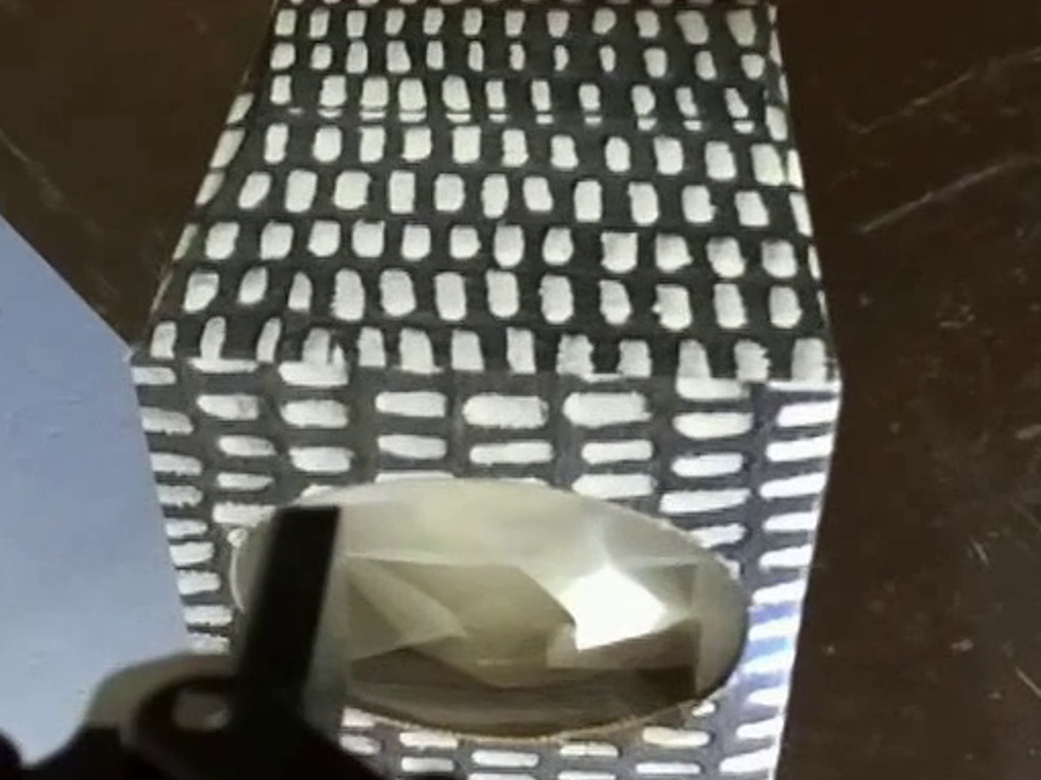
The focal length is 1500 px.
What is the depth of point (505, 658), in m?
0.271
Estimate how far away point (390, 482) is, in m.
0.241
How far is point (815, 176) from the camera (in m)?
0.351
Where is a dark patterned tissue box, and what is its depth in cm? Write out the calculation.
Position in the image: (494, 293)
Opposite edges: (133, 364), (836, 413)
Span in the image = √((836 - 133)² + (413 - 364)²) = 705 px
Actual span ≈ 10.8 cm
Depth = focal length × actual span / span in the image = 1500 × 10.8 / 705 = 23.0 cm
